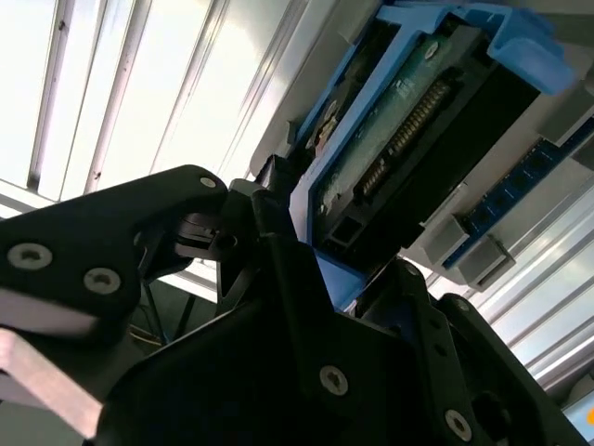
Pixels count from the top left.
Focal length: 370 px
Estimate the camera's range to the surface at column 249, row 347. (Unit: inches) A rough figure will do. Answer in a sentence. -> The surface at column 249, row 347 has a depth from the camera of 3 in.
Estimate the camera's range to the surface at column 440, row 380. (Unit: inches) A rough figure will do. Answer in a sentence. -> The surface at column 440, row 380 has a depth from the camera of 3 in.
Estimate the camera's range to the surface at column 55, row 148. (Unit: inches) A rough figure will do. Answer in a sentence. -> The surface at column 55, row 148 has a depth from the camera of 10 in.
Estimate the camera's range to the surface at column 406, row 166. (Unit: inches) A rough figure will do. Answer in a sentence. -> The surface at column 406, row 166 has a depth from the camera of 4 in.
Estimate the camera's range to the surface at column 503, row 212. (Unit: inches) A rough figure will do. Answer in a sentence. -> The surface at column 503, row 212 has a depth from the camera of 10 in.
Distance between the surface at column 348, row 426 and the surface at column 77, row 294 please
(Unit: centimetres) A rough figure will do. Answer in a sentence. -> As the crow flies, the surface at column 348, row 426 to the surface at column 77, row 294 is 5 cm.
